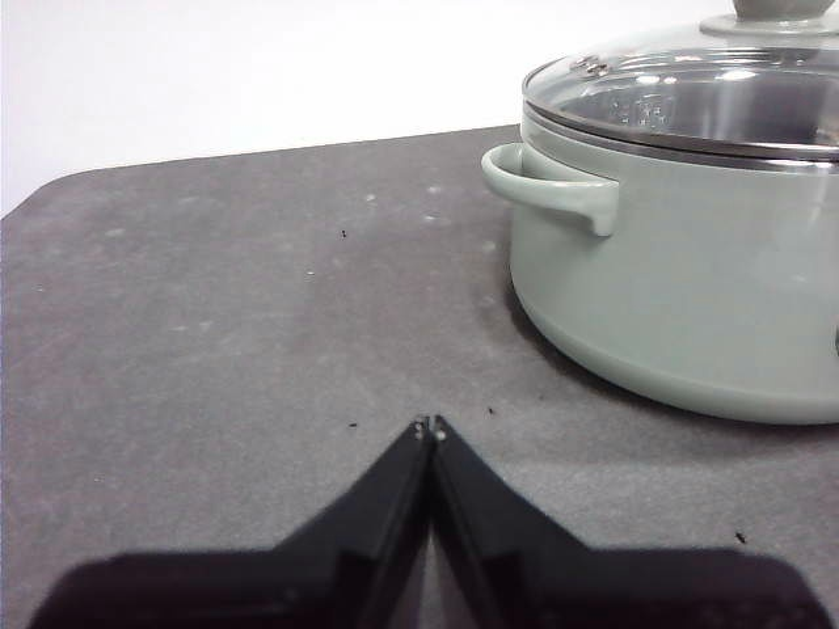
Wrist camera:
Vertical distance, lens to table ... 209 millimeters.
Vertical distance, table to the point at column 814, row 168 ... 132 millimeters.
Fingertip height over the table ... 116 millimeters.
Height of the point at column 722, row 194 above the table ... 121 millimeters.
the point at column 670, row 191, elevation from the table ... 120 millimeters.
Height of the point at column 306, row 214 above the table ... 0 millimeters.
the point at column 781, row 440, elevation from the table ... 0 millimeters.
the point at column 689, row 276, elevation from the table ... 85 millimeters.
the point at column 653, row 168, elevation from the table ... 127 millimeters.
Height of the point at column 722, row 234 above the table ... 105 millimeters.
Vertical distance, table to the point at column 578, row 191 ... 116 millimeters.
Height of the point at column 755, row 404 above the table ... 26 millimeters.
